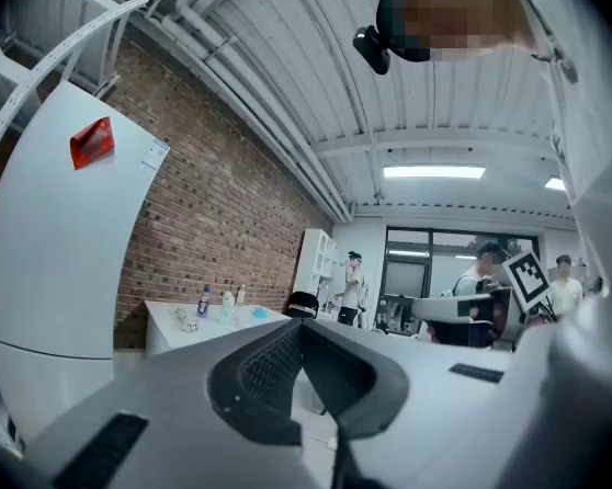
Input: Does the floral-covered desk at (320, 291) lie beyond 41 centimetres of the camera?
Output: not in the image
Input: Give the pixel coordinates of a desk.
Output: (205, 327)
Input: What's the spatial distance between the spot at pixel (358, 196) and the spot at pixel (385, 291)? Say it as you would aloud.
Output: one hundred ninety-seven centimetres
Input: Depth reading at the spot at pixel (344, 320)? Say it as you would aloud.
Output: two hundred twenty-nine centimetres
